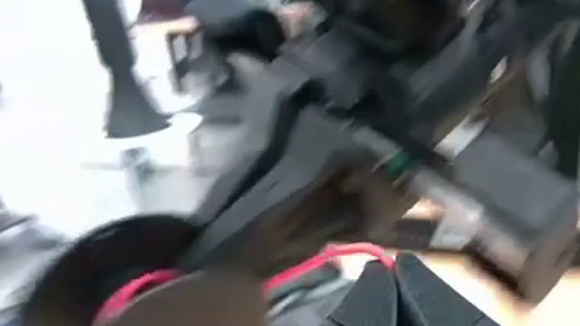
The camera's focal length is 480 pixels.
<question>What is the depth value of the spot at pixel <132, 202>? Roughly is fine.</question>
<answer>Approximately 3.0 meters.</answer>
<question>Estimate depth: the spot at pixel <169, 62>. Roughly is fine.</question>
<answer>It's 3.7 meters away.</answer>
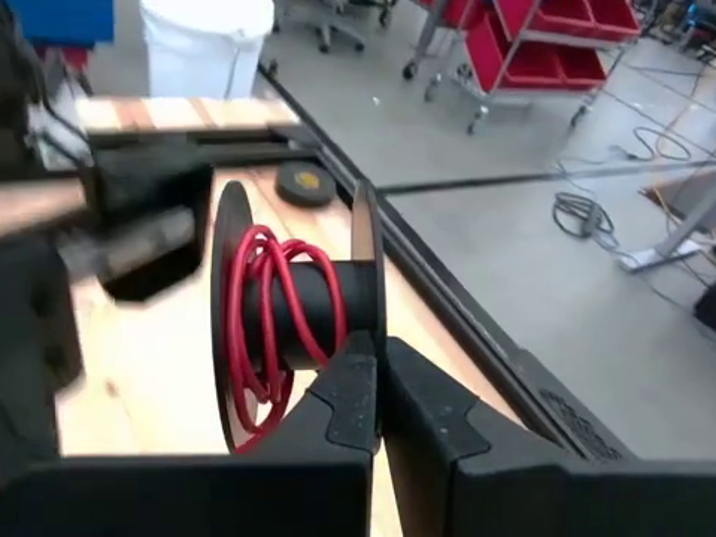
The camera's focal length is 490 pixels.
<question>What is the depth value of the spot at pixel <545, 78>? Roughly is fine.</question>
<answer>Approximately 3.0 meters.</answer>
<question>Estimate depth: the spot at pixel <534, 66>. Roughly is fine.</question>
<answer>It's 3.0 meters away.</answer>
